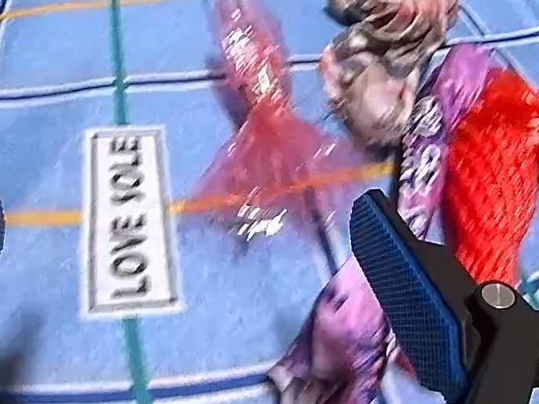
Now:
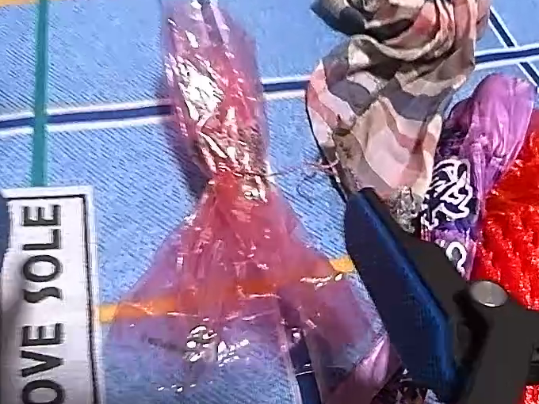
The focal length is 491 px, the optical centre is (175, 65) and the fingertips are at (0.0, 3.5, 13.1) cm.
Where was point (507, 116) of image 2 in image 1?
[469, 69]
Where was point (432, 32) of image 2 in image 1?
[412, 18]
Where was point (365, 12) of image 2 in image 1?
[363, 10]
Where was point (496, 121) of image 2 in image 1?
[460, 71]
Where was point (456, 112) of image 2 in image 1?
[432, 74]
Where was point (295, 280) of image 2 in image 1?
[317, 180]
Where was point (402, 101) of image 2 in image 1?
[392, 68]
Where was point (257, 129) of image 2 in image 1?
[284, 78]
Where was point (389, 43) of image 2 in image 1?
[381, 29]
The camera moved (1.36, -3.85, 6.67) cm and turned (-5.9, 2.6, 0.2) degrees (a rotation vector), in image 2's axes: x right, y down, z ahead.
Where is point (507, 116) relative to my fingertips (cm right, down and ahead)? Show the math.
Match in image 1: (469, 69)
Lens distortion: too large to triangulate
Depth by eye ≈ 14.7 cm
Right of the camera ≈ 12.0 cm
Down from the camera ≈ 1.9 cm
Offset = (right, down, depth) - fingertips = (12.0, 1.9, 14.7) - (0.0, 3.5, 13.1) = (12.0, -1.6, 1.6) cm
Between the fingers? no
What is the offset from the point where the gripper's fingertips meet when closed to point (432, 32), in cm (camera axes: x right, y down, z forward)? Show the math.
Match in image 1: (412, 18)
Lens distortion: large, but it has little effect on this depth
Corrected for the turn = (412, 18) rotated by (5.9, -2.6, -0.2) degrees = (388, -33)
Shift in y = -33 - 32 = -65 px
Pixels from centre = -33 - 65 = -98 px
Depth = (focal length · move down - pixels from centre · move ahead) / shift = (491 · (-3.85) - (-98) · 6.67) / (-65) = (-1890.35 - (-653.66)) / (-65) = -1236.69 / (-65) = 19.0 cm
Right of the camera ≈ 11.0 cm
Down from the camera ≈ -1.4 cm
Offset = (right, down, depth) - fingertips = (11.0, -1.4, 19.0) - (0.0, 3.5, 13.1) = (11.0, -4.9, 5.9) cm
Between the fingers? no
